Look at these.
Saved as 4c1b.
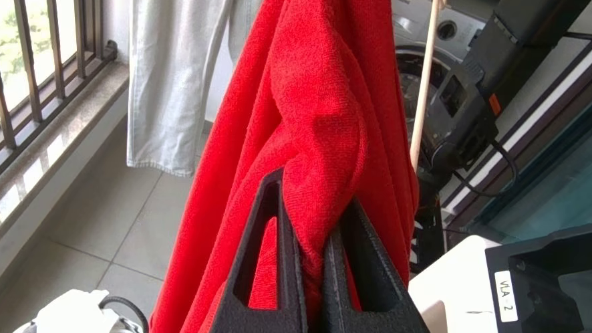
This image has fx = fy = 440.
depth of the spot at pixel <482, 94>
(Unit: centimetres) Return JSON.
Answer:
{"value_cm": 54.6}
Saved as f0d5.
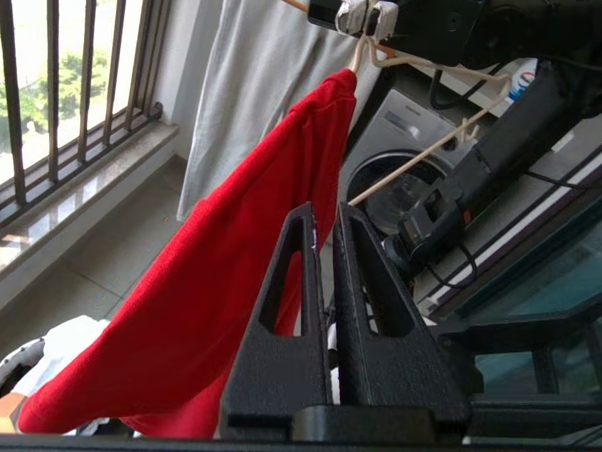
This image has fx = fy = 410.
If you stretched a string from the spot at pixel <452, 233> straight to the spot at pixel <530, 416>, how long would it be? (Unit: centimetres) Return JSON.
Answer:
{"value_cm": 38.4}
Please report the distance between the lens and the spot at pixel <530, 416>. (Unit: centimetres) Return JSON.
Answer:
{"value_cm": 30.6}
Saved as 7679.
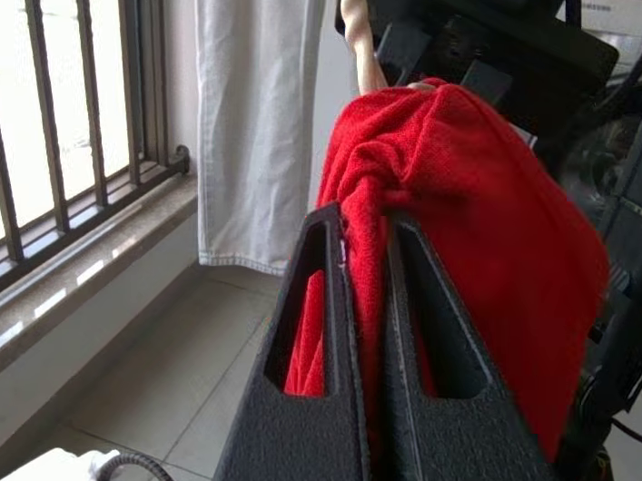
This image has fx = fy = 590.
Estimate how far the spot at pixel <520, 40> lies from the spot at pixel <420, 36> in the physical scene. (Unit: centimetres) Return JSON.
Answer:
{"value_cm": 3.7}
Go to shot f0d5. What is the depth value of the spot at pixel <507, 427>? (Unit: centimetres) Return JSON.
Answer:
{"value_cm": 31.8}
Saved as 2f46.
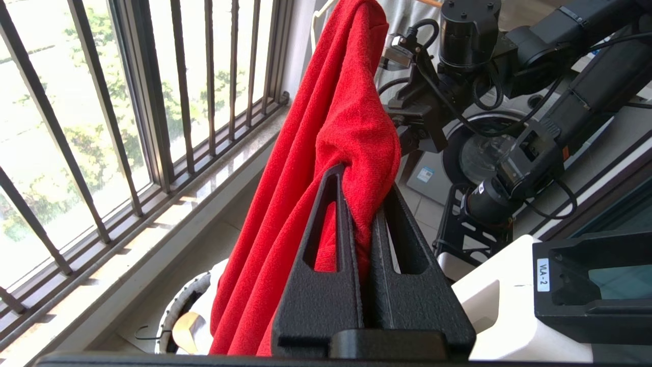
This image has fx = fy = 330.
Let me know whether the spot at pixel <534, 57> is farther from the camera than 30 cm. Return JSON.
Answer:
{"value": true}
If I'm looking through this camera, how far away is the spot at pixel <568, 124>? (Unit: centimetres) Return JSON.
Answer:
{"value_cm": 52.9}
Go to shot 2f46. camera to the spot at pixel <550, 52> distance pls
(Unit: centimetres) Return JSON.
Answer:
{"value_cm": 39.1}
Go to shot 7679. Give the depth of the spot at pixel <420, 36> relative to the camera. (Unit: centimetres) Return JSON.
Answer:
{"value_cm": 23.1}
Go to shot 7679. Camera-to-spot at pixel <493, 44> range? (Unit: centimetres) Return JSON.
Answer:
{"value_cm": 22.4}
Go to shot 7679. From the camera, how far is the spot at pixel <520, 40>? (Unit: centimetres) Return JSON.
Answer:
{"value_cm": 21.9}
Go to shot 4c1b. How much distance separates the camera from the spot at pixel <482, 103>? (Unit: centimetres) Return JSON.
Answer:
{"value_cm": 54.9}
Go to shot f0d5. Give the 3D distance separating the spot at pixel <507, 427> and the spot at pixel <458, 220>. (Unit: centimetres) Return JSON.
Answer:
{"value_cm": 37.8}
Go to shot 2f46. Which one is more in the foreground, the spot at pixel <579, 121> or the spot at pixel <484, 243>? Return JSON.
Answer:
{"value": "spot at pixel <579, 121>"}
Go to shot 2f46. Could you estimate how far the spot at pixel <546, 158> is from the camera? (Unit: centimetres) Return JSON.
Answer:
{"value_cm": 56.2}
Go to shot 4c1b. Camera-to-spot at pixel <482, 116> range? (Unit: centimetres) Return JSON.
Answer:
{"value_cm": 56.4}
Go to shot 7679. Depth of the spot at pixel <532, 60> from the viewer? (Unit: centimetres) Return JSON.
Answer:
{"value_cm": 22.4}
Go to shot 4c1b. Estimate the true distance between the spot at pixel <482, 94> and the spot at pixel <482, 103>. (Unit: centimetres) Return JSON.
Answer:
{"value_cm": 1.0}
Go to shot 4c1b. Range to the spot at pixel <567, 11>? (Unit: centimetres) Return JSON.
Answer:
{"value_cm": 44.7}
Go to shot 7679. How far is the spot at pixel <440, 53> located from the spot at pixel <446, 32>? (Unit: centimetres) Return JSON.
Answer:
{"value_cm": 0.9}
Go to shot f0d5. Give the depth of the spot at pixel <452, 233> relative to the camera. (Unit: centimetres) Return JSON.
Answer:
{"value_cm": 66.0}
